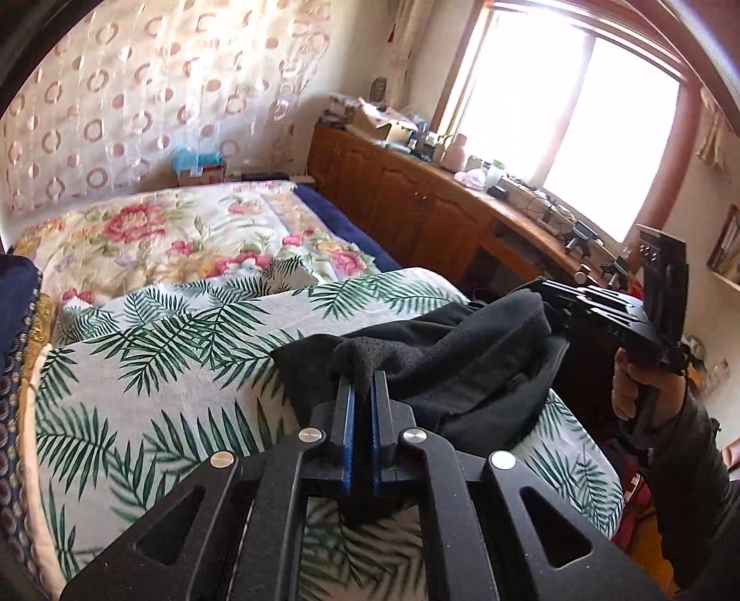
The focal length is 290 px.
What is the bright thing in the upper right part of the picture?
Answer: It is a window with daylight coming through.
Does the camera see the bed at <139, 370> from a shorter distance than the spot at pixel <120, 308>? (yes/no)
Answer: yes
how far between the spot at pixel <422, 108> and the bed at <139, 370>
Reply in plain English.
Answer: The Euclidean distance from the spot at pixel <422, 108> to the bed at <139, 370> measures 1.97 metres.
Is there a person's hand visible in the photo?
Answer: Yes, a hand is visible on the right side.
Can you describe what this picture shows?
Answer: A gripper is holding dark cloth over a bed with leaf-patterned and floral bedding, while a hand on the right holds another black gripper device, in a bedroom with a long wooden cabinet under a bright window.
